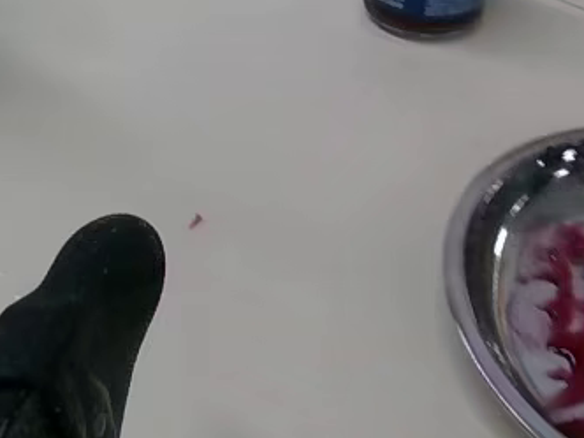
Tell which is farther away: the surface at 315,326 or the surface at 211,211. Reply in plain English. The farther one is the surface at 211,211.
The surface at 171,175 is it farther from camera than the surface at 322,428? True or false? True.
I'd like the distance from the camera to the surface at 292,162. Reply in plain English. Estimated at 25.8 cm.
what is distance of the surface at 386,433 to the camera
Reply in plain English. Somewhere near 18.3 cm.
